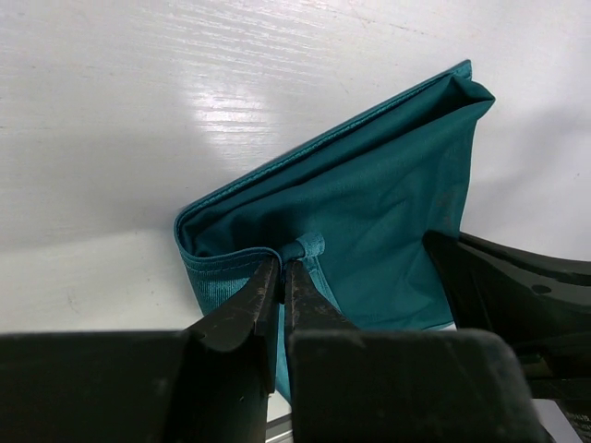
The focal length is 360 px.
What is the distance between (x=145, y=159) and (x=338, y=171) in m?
0.086

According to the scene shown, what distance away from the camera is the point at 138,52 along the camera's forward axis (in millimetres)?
110

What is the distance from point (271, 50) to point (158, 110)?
4.5cm

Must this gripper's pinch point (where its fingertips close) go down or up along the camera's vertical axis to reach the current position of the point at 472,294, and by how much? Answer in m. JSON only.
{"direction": "down", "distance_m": 0.026}

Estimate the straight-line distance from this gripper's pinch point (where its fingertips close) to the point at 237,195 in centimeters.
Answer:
3.8

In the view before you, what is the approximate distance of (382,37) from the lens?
14.5 centimetres

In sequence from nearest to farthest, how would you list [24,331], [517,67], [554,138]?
[24,331], [517,67], [554,138]

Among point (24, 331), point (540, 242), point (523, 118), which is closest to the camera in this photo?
point (24, 331)

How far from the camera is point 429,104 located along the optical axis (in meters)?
0.175

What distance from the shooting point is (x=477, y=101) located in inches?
7.11

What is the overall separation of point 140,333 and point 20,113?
10.7 cm

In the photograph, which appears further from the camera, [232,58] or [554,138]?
[554,138]

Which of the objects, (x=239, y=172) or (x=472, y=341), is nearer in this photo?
(x=472, y=341)

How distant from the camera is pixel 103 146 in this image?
121mm

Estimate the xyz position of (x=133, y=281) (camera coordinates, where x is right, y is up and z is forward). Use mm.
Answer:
(-74, -24, 160)

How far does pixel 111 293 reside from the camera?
0.522 feet

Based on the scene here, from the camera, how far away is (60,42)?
10.0cm

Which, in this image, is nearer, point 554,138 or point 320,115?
point 320,115

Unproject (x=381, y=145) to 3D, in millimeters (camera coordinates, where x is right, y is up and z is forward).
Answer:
(41, 40, 179)

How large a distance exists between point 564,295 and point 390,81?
13.5 centimetres

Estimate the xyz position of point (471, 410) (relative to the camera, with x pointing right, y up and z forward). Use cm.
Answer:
(1.5, -1.5, 3.0)

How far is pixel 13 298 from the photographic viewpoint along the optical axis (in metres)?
0.139

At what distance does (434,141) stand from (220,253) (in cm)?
12.2

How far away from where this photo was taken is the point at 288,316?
88mm

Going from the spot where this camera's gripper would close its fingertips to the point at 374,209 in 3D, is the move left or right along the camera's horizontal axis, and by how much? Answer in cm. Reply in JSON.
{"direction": "right", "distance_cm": 4.9}

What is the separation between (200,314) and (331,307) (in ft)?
0.397

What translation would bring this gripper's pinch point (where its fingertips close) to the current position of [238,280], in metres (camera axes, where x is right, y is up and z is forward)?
(-0.020, -0.007, 0.008)
